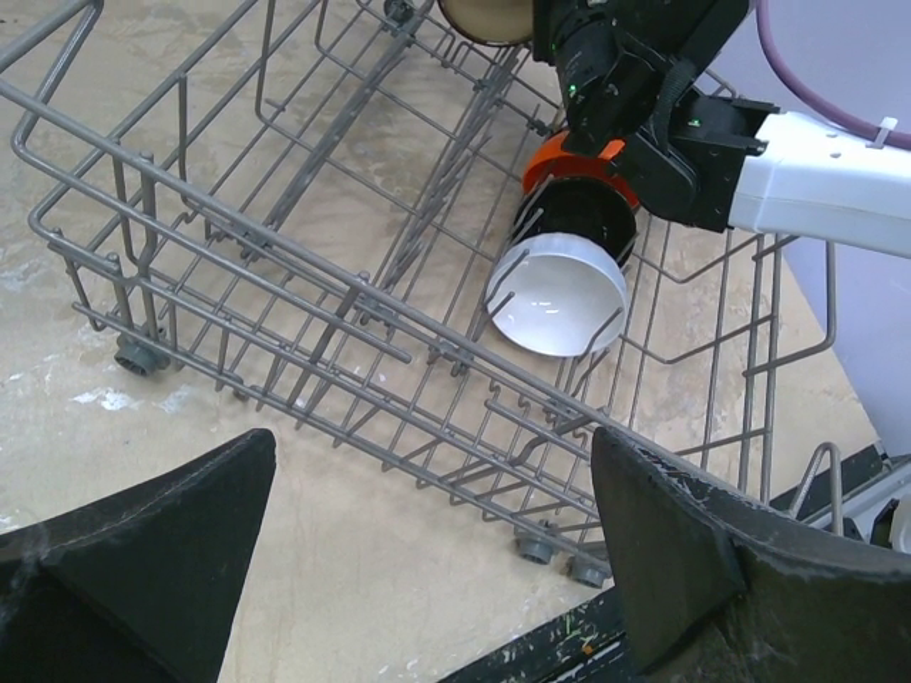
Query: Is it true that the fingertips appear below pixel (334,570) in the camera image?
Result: Nope.
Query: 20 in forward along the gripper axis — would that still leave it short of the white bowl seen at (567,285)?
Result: Nope.
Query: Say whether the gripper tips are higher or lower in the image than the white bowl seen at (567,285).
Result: In the image, the gripper tips appear lower than the white bowl seen at (567,285).
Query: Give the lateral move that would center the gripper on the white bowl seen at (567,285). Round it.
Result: My estimate is 4 in right.
